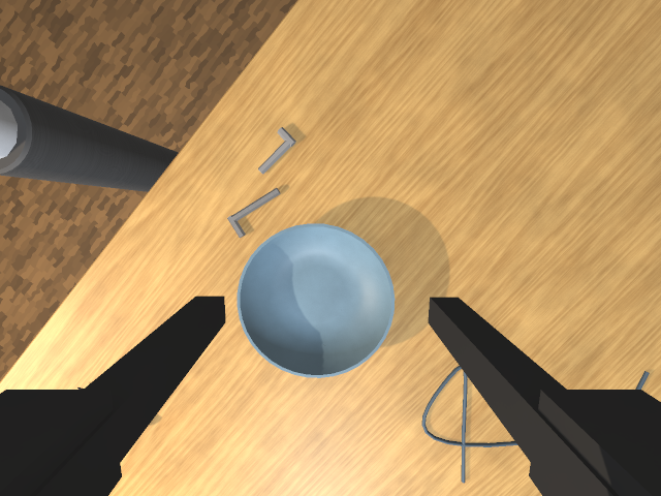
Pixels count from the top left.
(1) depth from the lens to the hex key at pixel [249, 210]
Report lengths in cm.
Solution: 33.5
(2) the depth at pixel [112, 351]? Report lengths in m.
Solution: 0.363
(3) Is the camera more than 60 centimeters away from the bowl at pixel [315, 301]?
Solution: Nope
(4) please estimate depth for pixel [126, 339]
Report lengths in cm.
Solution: 36.1
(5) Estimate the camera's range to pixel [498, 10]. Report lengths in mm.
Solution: 314
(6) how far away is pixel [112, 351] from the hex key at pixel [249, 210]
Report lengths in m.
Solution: 0.226
